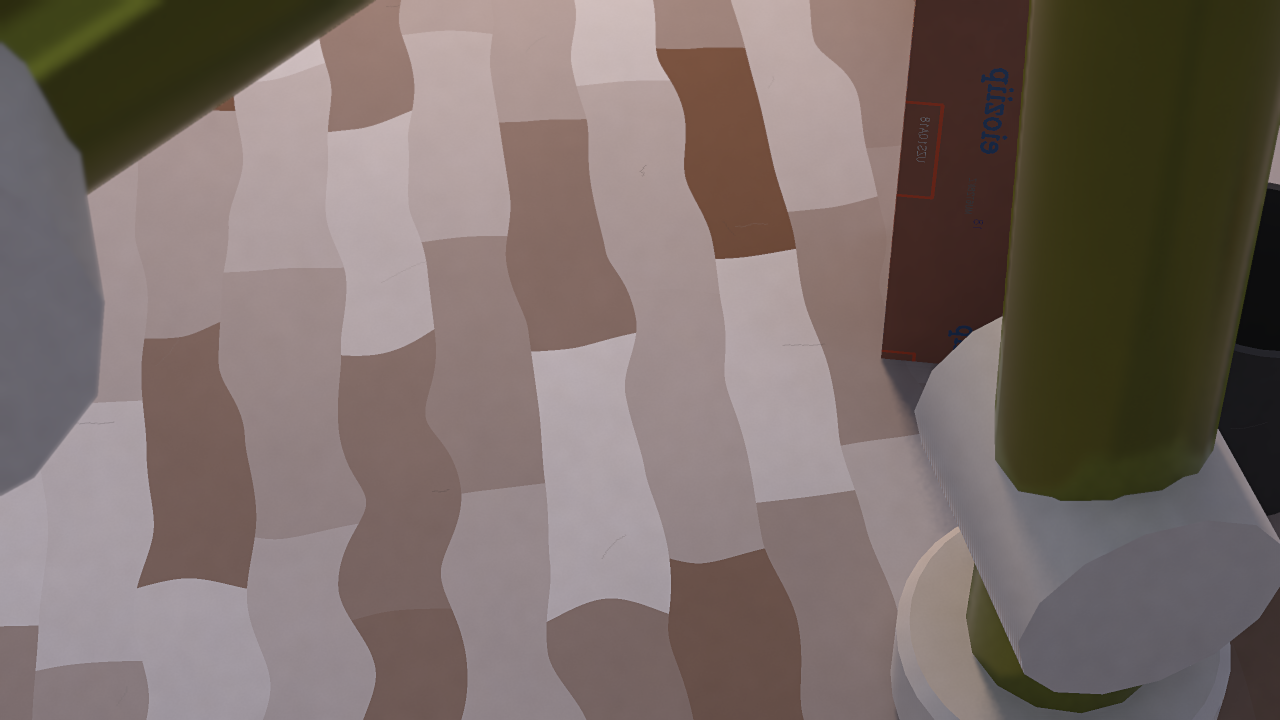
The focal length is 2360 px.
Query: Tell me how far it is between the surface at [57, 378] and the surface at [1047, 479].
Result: About 0.394 m
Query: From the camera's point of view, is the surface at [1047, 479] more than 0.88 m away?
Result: No
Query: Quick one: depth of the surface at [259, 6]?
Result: About 0.330 m
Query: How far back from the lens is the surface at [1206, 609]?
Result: About 0.685 m
